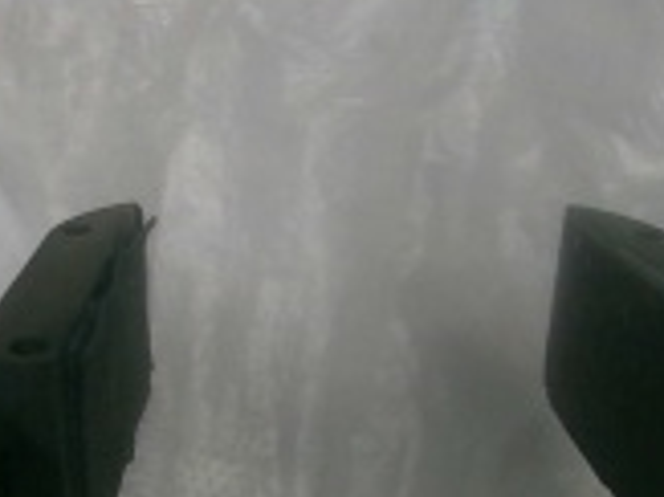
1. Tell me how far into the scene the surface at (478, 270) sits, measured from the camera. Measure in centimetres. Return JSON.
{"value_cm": 12}
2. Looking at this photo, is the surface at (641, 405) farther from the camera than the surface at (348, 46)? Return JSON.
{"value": false}
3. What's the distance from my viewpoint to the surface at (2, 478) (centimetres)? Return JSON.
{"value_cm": 7}
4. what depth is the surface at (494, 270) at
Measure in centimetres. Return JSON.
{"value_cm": 12}
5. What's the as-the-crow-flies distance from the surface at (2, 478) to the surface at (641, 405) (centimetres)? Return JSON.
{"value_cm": 6}
